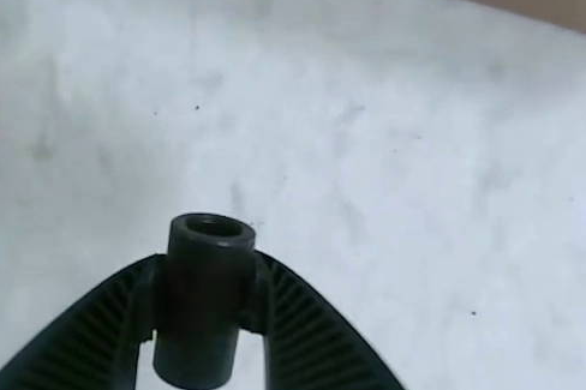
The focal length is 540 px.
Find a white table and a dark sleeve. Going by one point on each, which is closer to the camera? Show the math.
White table: pixel (399, 149), depth ≈ 17.3 cm
Dark sleeve: pixel (201, 342), depth ≈ 12.0 cm
Depths: 12.0 < 17.3
Answer: dark sleeve
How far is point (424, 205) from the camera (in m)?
0.174
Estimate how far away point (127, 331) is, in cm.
10.4
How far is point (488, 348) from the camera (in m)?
0.176
